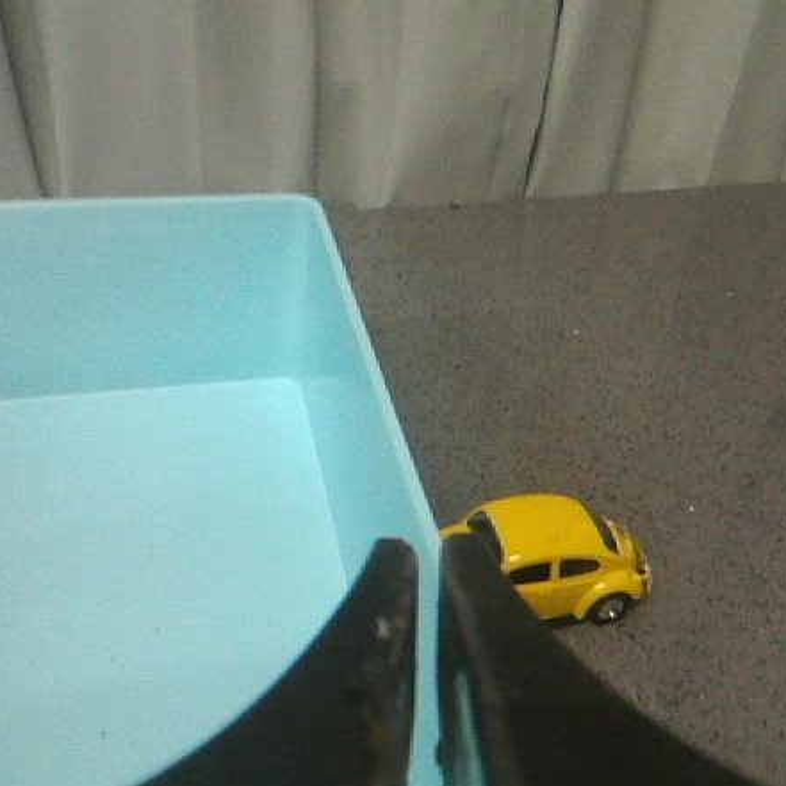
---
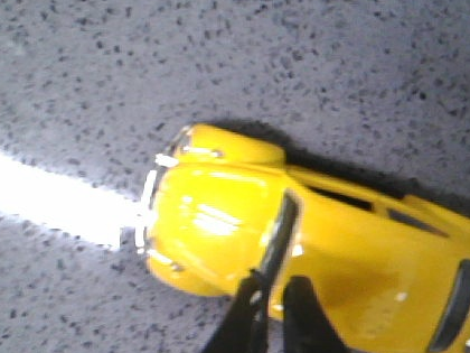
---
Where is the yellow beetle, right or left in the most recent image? Right.
